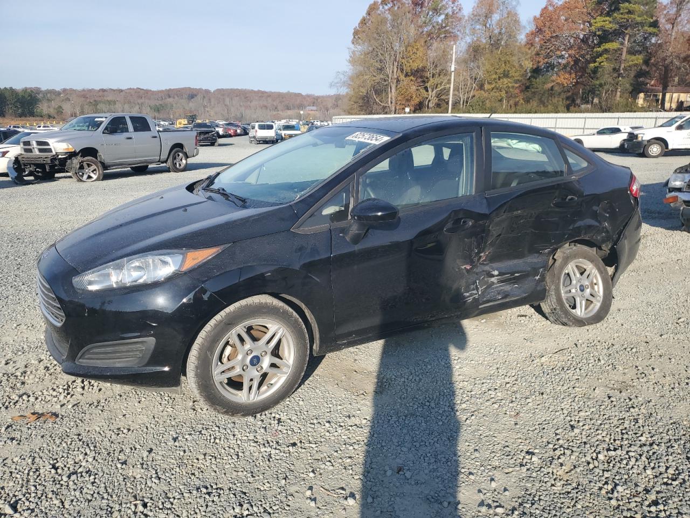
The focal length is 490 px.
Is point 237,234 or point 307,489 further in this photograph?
point 237,234

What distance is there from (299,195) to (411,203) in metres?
0.75

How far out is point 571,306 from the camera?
4.11 m

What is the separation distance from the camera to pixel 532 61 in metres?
50.8

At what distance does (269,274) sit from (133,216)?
1.28 metres

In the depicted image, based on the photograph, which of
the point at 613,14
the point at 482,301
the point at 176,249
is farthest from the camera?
the point at 613,14

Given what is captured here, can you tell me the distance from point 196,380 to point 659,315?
13.0 feet

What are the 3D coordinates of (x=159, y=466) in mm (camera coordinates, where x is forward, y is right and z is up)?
(2566, -969, -1085)

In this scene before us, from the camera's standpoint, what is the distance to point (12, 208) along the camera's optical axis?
392 inches

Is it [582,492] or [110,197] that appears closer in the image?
[582,492]

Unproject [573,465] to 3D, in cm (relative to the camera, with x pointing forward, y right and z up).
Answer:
(255, 119, -107)

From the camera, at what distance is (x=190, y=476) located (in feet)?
8.20

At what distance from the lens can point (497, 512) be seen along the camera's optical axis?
2.25 meters

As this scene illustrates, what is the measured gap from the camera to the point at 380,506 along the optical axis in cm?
230

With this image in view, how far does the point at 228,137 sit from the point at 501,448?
169ft

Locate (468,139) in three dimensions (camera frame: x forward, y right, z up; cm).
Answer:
(363, 92, 88)

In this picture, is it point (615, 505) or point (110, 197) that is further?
point (110, 197)

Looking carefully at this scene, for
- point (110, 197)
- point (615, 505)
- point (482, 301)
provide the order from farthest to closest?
point (110, 197) → point (482, 301) → point (615, 505)

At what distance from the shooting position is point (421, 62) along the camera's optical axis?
52219mm

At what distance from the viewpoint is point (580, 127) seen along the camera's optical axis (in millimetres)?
37000

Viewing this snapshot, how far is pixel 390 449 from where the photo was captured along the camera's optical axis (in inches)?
106

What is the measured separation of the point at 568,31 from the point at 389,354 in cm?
5462

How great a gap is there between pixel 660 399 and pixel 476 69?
56018 millimetres
